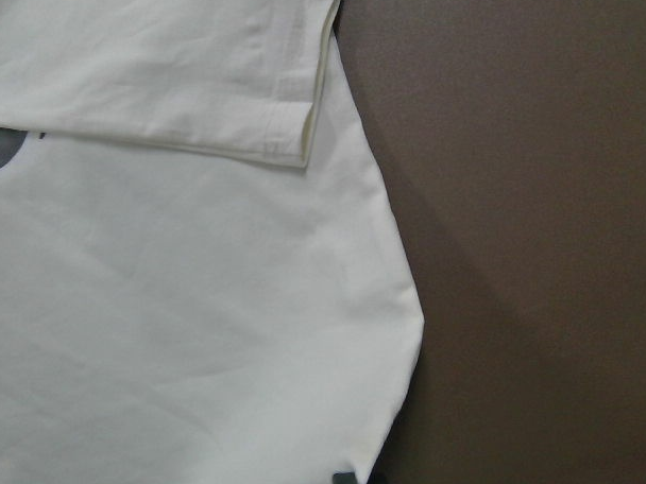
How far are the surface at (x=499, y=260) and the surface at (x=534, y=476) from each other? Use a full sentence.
The estimated distance from the surface at (x=534, y=476) to the surface at (x=499, y=260) is 9.8 cm.
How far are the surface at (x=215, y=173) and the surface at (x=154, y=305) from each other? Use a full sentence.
The estimated distance from the surface at (x=154, y=305) to the surface at (x=215, y=173) is 7.4 cm.
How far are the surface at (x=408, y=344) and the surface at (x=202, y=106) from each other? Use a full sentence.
The estimated distance from the surface at (x=202, y=106) to the surface at (x=408, y=344) is 15.2 cm.
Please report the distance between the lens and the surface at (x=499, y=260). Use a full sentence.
The range from the camera to the surface at (x=499, y=260) is 22.2 cm.
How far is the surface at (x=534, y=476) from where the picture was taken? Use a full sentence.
The z-distance from the camera to the surface at (x=534, y=476) is 22.2 cm.
